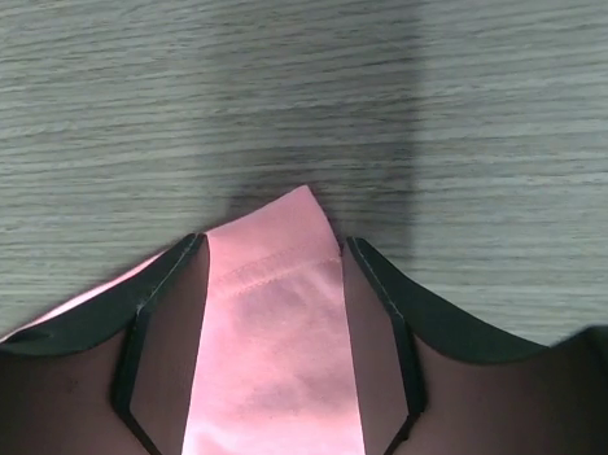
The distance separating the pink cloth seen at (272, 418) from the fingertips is 74 mm.
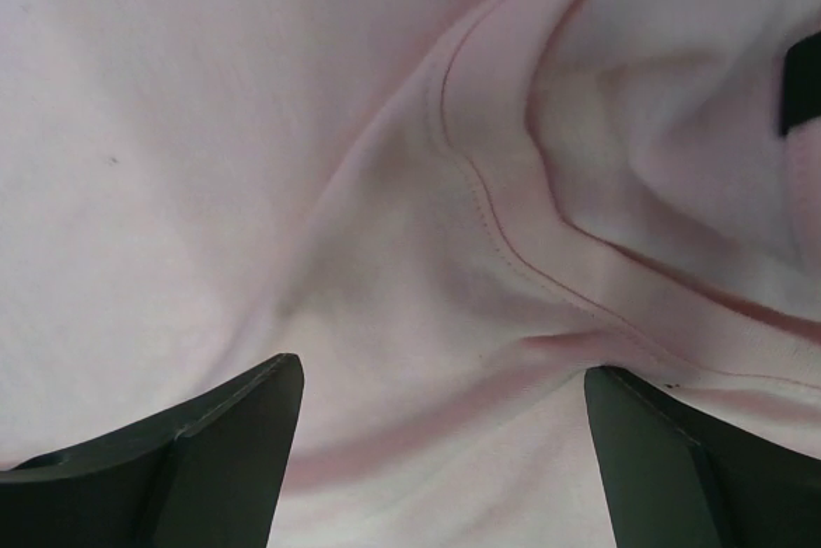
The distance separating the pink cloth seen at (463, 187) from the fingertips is 50 mm.
